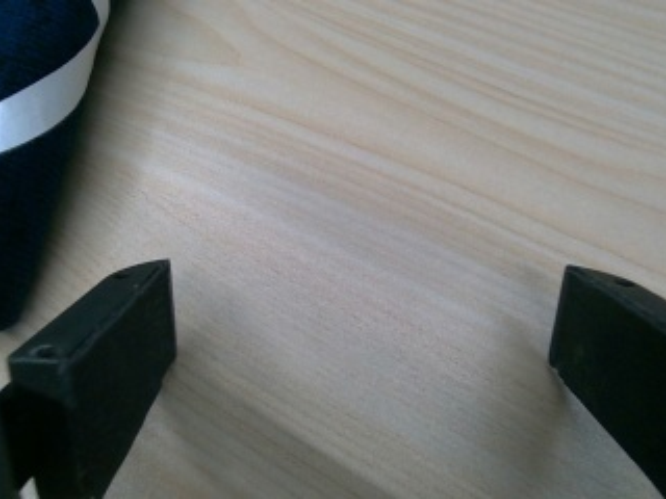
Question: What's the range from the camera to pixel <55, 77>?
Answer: approx. 12.0 cm

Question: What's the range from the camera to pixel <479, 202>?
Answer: approx. 12.7 cm

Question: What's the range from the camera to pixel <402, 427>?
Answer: approx. 10.1 cm

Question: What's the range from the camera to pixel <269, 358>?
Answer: approx. 10.5 cm

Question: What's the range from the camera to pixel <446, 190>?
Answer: approx. 12.8 cm

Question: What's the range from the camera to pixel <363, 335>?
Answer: approx. 10.9 cm

